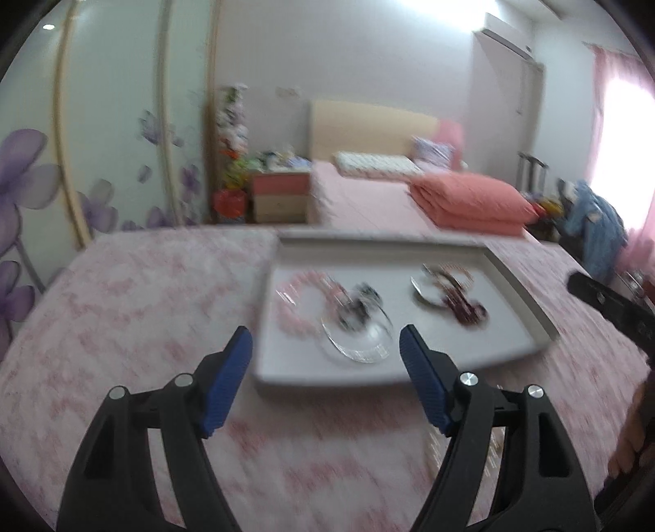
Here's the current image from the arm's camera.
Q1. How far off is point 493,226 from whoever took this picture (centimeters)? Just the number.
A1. 117

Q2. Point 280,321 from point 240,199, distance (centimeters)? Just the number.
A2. 181

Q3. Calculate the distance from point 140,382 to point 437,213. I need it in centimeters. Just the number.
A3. 135

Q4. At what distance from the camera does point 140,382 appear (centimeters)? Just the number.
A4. 17

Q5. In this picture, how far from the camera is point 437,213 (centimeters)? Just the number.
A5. 122

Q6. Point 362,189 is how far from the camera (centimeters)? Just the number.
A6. 155

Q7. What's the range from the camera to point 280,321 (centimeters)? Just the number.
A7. 24

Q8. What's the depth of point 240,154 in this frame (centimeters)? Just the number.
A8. 185

